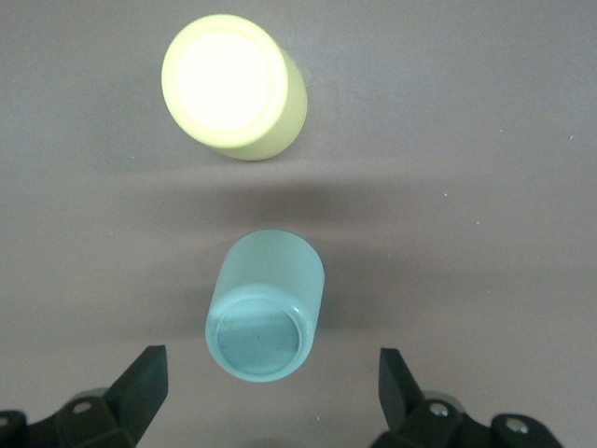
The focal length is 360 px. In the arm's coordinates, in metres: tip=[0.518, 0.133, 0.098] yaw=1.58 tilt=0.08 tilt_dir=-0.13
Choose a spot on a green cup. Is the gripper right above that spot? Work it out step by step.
Green cup: pixel (266, 306)
Where the gripper would land: (279, 334)
Gap right in the image ≈ -0.007 m
Gap up in the image ≈ 0.016 m
Image right, in the arm's axes = (cos(yaw), sin(yaw)) = (cos(1.58), sin(1.58)) = (-0.009, 1.000)
Image up, in the arm's axes = (-sin(yaw), cos(yaw)) = (-1.000, -0.009)
Move = gap right × image right + gap up × image up = -0.007 × (-0.009, 1.000) + 0.016 × (-1.000, -0.009) = (-0.016, -0.007) m
New position = tip + move = (0.518, 0.133) + (-0.016, -0.007) = (0.502, 0.126) m
Distance to move = √((-0.016)² + (-0.007)²) = 0.017 m
Lined up (within 0.02 m)? 0.017 < 0.02, so yes
